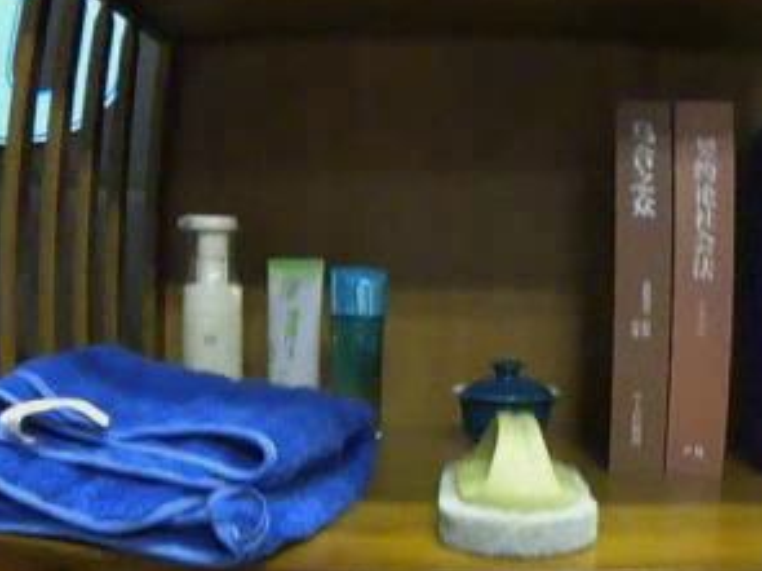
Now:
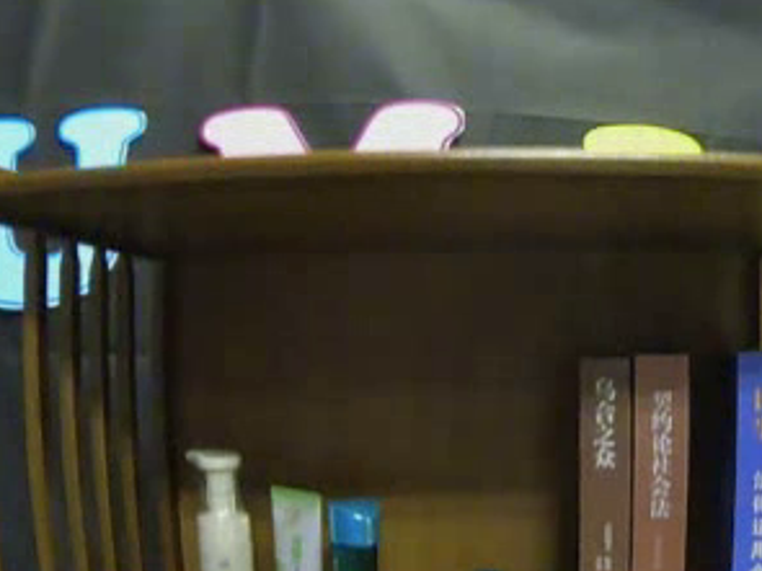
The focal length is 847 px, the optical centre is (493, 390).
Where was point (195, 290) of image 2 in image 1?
[200, 75]
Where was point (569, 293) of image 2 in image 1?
[599, 83]
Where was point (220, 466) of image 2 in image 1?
[214, 227]
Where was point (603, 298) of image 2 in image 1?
[634, 79]
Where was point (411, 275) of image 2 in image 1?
[433, 59]
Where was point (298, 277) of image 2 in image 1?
[311, 60]
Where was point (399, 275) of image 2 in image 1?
[419, 59]
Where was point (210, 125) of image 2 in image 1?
out of view
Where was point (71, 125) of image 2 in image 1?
out of view
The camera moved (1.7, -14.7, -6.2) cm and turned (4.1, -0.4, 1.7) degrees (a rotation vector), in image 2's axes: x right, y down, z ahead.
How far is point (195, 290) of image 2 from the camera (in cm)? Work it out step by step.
Match in image 1: (200, 75)
Lens distortion: too large to triangulate
Depth: about 72.0 cm
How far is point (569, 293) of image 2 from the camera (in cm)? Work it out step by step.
Match in image 1: (599, 83)
Lens distortion: too large to triangulate
Depth: about 72.9 cm
